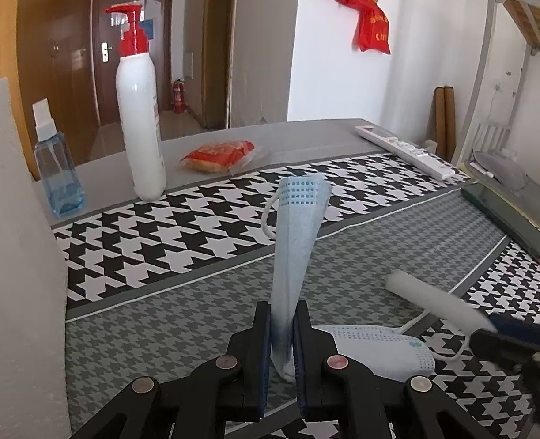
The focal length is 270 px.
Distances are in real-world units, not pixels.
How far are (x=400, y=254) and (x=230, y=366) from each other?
0.192 meters

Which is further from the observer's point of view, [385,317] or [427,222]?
[427,222]

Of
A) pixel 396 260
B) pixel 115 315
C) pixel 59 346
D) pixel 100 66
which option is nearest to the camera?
pixel 59 346

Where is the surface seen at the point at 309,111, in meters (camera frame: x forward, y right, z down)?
(1.372, 0.206, -0.585)

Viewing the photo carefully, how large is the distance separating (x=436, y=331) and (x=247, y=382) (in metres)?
0.153

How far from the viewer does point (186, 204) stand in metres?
0.262

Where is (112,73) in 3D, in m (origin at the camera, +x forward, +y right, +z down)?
(2.676, -2.000, -1.883)

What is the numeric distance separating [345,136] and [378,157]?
88mm

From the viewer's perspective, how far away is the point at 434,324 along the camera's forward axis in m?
0.159

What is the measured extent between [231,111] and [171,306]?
6.672 ft

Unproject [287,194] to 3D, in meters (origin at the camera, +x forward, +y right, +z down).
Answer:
(0.109, 0.007, -0.010)

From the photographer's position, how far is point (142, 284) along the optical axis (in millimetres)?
180

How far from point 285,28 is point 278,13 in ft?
0.403

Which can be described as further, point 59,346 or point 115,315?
point 115,315

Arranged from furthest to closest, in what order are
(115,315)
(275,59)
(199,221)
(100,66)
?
(100,66) → (275,59) → (199,221) → (115,315)

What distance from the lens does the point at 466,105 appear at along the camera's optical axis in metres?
1.805

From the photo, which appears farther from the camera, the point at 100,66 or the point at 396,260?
the point at 100,66

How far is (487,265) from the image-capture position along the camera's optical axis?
21.0cm

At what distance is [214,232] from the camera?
231 millimetres

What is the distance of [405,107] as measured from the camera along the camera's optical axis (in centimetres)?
167.8

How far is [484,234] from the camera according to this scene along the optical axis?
253 millimetres

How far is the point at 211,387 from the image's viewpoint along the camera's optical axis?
6.5 centimetres

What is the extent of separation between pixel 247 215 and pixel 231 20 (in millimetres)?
1981
